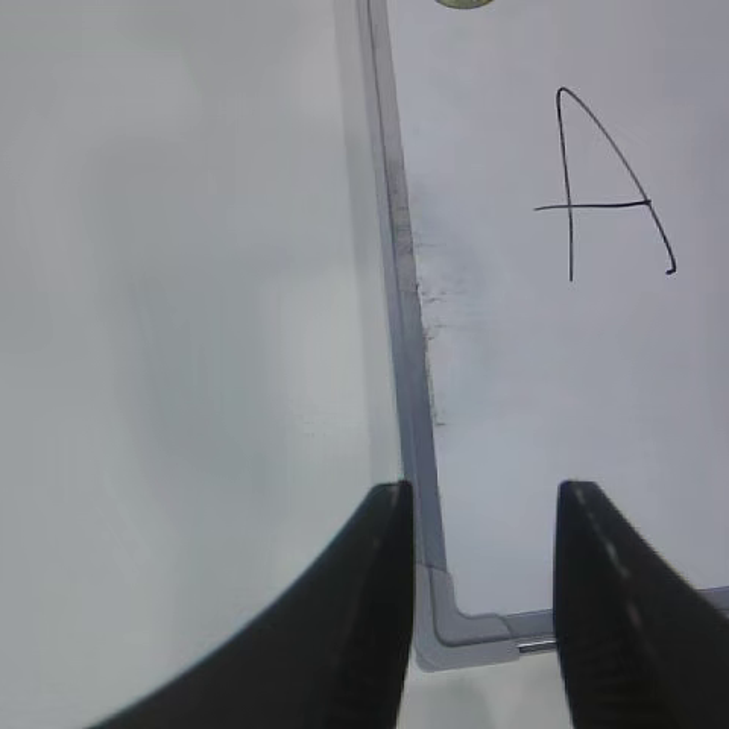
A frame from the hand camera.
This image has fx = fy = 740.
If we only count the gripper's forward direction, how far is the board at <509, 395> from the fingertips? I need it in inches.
Approx. 9.7 in.

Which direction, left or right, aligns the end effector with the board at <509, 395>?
Right.

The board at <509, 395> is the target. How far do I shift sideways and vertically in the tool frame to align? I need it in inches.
Right: 0.6 in; down: 3.5 in.

